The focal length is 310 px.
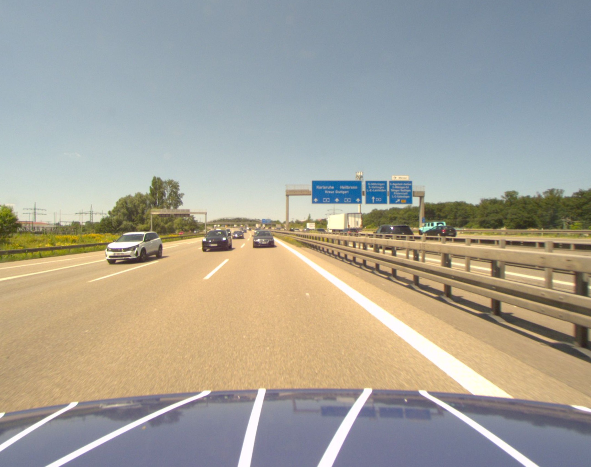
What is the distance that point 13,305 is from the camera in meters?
6.97

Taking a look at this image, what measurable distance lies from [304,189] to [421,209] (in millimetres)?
21480

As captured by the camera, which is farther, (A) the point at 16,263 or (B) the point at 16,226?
(B) the point at 16,226

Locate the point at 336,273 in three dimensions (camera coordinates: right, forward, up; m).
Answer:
(1.38, 11.40, -1.42)

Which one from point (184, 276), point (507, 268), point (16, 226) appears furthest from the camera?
point (16, 226)

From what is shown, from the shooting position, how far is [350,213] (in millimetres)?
55985

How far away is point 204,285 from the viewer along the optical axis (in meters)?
9.38

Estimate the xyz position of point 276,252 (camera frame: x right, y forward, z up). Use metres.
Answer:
(-1.41, 21.73, -1.29)

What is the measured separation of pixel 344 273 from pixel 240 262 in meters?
6.27

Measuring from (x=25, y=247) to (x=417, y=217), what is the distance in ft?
186

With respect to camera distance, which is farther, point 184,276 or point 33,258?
point 33,258

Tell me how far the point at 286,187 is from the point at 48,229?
1450 inches

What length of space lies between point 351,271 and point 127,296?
24.8ft

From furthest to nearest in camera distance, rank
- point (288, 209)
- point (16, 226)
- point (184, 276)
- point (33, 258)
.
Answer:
point (288, 209), point (16, 226), point (33, 258), point (184, 276)

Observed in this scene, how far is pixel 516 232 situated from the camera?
36.4 m

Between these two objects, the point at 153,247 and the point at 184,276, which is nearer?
the point at 184,276

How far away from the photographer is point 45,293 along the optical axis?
27.6 feet

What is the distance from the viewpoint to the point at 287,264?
14.3 meters

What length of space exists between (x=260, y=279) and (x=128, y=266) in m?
8.83

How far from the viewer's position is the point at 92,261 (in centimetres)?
1814

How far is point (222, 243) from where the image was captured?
2252cm

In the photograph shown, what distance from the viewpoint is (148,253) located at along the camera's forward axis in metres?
16.3

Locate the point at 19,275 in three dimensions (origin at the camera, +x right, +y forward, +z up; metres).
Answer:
(-11.87, 12.24, -1.81)
